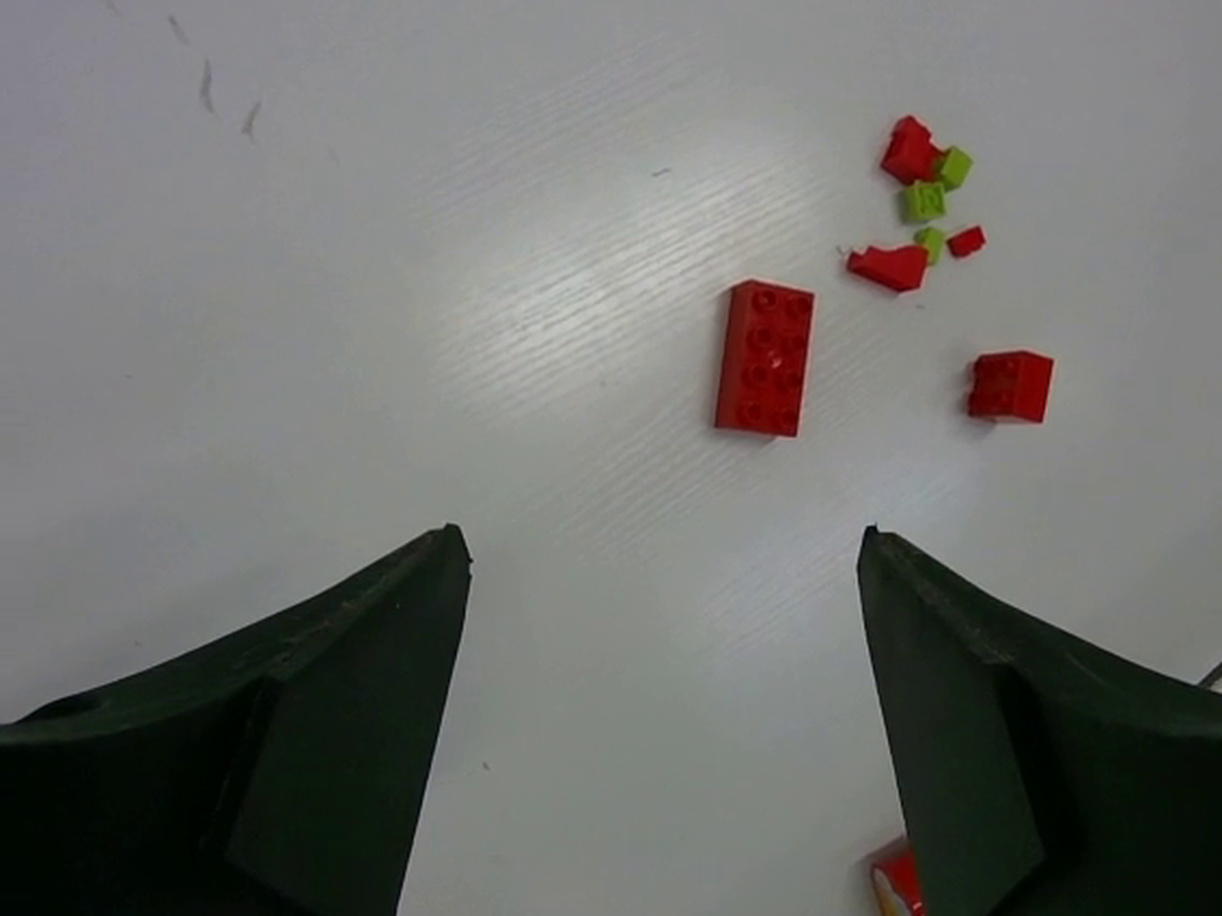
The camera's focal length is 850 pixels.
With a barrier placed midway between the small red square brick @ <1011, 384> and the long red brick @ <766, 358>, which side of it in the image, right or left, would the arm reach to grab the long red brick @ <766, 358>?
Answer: left
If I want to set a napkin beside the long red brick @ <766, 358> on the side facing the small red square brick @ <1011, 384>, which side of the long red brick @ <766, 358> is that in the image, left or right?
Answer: right
